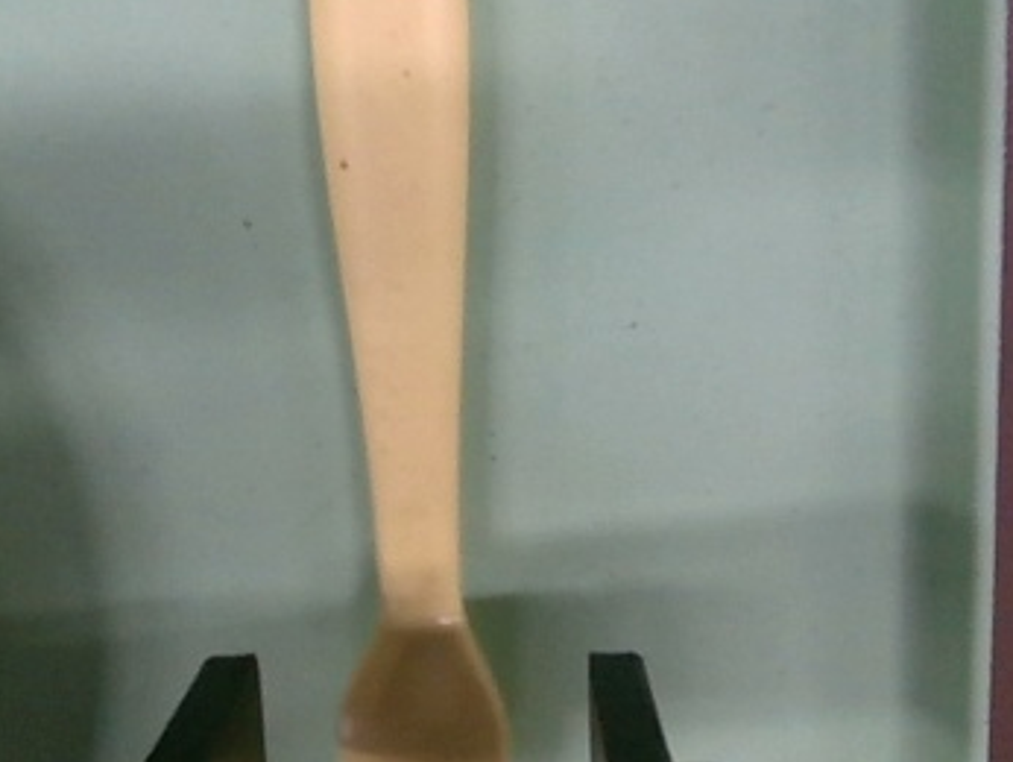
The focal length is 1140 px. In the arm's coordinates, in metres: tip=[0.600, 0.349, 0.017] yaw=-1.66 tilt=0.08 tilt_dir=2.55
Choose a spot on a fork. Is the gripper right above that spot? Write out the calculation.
Fork: pixel (423, 757)
Spot straight below the gripper: (429, 684)
Offset right in the image ≈ -0.001 m
Offset up in the image ≈ -0.012 m
Image right, in the arm's axes = (cos(yaw), sin(yaw)) = (cos(-1.66), sin(-1.66)) = (-0.089, -0.996)
Image up, in the arm's axes = (-sin(yaw), cos(yaw)) = (0.996, -0.089)
Move = offset right · image right + offset up · image up = -0.001 · (-0.089, -0.996) + (-0.012) · (0.996, -0.089) = (-0.012, 0.002) m
Goal = tip + move = (0.600, 0.349) + (-0.012, 0.002) = (0.588, 0.351) m
Distance to move = √((-0.012)² + 0.002²) = 0.012 m
Lined up (within 0.02 m)? 0.012 < 0.02, so yes
